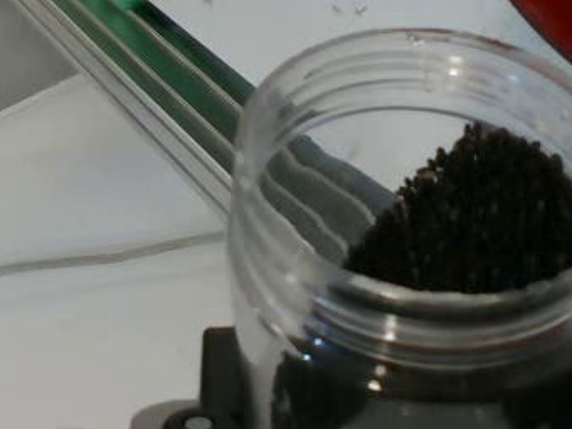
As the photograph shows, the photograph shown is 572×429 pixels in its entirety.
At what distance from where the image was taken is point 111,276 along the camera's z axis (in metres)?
0.74

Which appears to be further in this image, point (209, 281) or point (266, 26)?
point (209, 281)

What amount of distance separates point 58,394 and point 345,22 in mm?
351

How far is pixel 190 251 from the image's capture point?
74.8 centimetres

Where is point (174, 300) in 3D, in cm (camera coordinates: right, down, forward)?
(-7.9, 6.1, 71.9)

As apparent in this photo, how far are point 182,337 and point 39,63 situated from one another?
0.36 meters

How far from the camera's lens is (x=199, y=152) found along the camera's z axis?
0.72 meters

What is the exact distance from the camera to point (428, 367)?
0.14m

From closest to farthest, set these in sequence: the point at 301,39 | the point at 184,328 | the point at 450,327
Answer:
1. the point at 450,327
2. the point at 301,39
3. the point at 184,328

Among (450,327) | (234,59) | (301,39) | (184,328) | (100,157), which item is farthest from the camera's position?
(100,157)

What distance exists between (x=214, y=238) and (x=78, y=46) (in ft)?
0.76

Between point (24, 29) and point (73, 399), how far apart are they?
17.37 inches

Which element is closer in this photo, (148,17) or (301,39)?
(301,39)

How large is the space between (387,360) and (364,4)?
311 millimetres

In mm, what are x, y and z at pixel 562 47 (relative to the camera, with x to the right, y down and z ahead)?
(66, -40, 253)

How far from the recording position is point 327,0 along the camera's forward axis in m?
0.46

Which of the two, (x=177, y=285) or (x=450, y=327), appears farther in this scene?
(x=177, y=285)

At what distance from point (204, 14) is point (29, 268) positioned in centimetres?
27.8

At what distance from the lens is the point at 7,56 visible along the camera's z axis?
944 mm

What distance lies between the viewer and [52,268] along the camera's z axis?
75.1 cm

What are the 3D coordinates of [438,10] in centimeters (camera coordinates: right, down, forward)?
(5.8, -7.8, 39.7)

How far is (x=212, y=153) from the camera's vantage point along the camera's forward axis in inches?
27.94

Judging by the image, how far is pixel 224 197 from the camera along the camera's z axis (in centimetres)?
71.9
